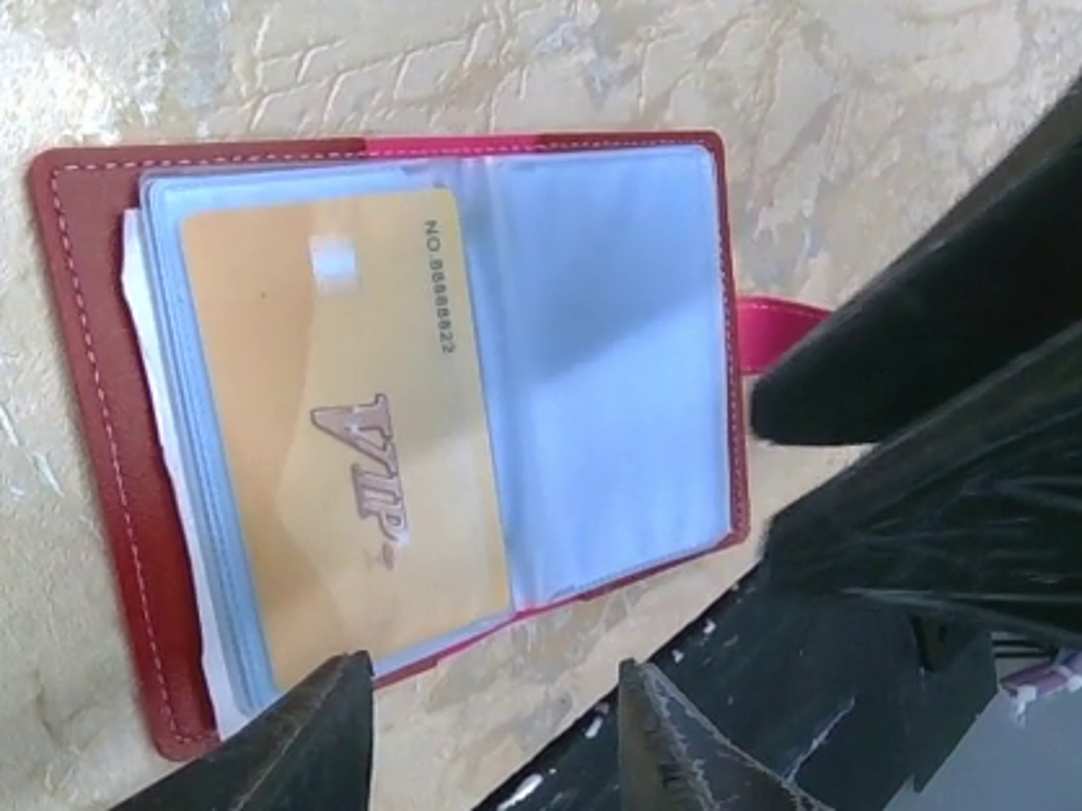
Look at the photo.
(1) If the small red strap at pixel 775,325 slid into the gold-tan card at pixel 332,301, which way would the gold-tan card at pixel 332,301 get knocked from the camera's view, left or right?
Solution: left
(2) In a list sorted by increasing x-coordinate, would an object exactly at the image centre come before or after the small red strap at pixel 775,325?
Solution: before
(3) If the rule is 'grab the gold-tan card at pixel 332,301 unless it is farther from the camera than the small red strap at pixel 775,325', should the gold-tan card at pixel 332,301 be grabbed?
Solution: yes
